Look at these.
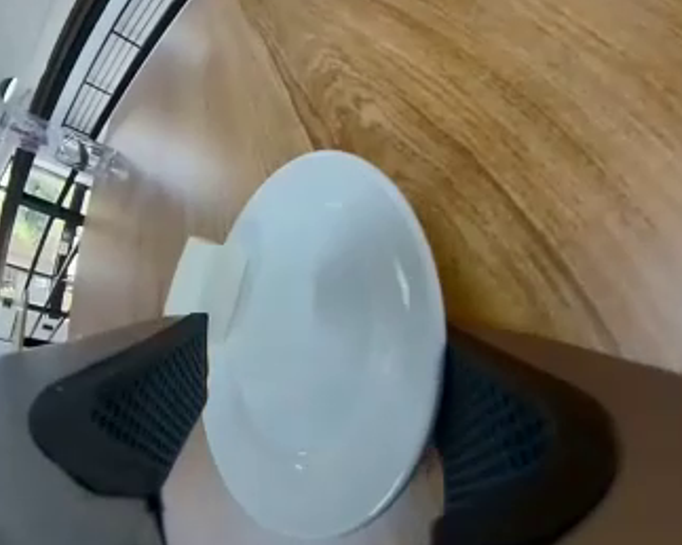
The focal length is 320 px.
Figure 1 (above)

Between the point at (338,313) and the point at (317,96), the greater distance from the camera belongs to the point at (317,96).
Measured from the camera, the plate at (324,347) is 11.8 centimeters away.
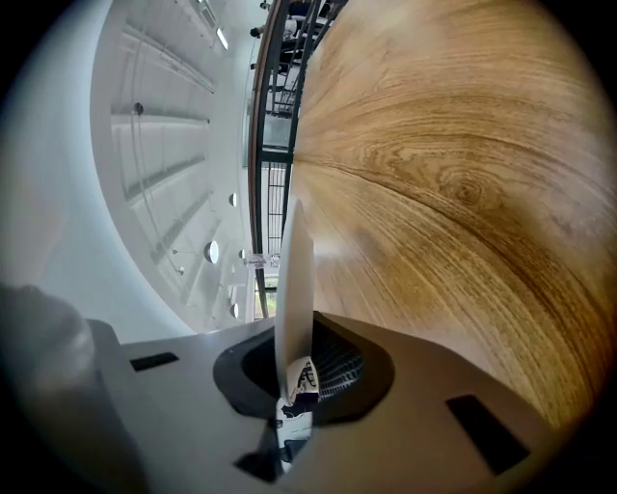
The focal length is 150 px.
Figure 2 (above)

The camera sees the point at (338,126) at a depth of 21.2 centimeters.
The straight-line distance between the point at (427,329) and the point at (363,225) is 12.3 centimeters.
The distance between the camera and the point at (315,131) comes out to 32.6 centimeters.
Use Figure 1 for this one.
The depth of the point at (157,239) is 25.9 centimeters.
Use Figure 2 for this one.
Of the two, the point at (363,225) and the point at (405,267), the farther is the point at (363,225).
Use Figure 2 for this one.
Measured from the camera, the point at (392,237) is 12.4 centimeters away.
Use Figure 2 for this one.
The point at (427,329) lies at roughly 8.2 centimeters from the camera.
